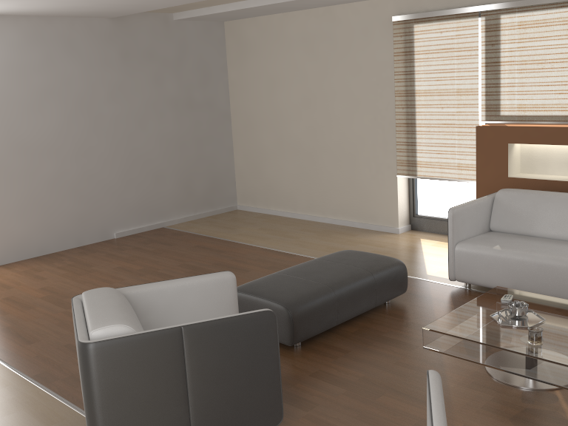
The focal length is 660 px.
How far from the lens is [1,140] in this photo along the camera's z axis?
22.1 ft

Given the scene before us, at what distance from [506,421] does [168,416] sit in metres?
1.66

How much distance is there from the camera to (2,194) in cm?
681

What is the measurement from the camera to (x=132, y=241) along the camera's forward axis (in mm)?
7570

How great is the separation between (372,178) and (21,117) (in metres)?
3.78

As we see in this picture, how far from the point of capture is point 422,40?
6.49 metres

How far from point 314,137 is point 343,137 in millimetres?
450

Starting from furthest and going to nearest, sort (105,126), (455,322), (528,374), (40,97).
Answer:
1. (105,126)
2. (40,97)
3. (455,322)
4. (528,374)

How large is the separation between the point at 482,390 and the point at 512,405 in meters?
0.21

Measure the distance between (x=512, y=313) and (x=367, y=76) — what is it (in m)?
3.91

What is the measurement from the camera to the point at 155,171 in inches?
318

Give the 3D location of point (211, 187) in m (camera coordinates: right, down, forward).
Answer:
(-0.96, -0.34, 8.71)

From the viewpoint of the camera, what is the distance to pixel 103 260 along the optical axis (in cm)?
681

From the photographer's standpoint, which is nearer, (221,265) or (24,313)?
(24,313)

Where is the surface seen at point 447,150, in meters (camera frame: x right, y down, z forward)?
(1.64, -0.63, 6.53)

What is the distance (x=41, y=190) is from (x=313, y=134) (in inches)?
123

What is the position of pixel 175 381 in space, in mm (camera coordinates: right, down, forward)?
(-498, 773, 3058)

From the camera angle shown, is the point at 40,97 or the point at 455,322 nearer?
the point at 455,322

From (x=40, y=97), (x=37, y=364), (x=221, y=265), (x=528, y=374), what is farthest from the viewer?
(x=40, y=97)

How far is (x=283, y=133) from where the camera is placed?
8.17 meters

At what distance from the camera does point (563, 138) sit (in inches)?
220

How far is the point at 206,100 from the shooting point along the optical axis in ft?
27.9

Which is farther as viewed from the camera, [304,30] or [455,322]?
[304,30]
